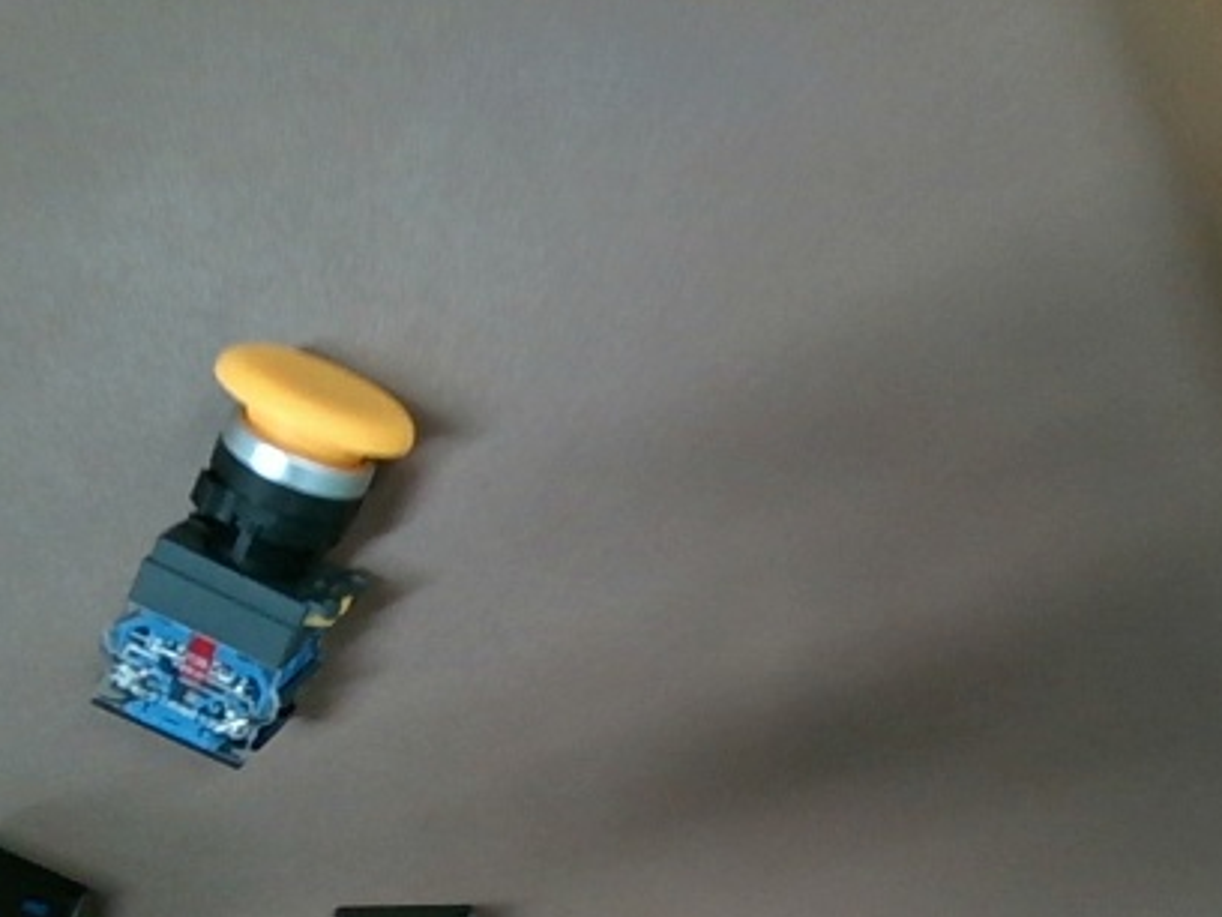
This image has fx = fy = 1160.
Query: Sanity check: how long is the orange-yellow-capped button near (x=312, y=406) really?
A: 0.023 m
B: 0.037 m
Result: B
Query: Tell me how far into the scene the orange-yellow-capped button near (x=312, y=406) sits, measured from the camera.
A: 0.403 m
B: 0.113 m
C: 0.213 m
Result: C
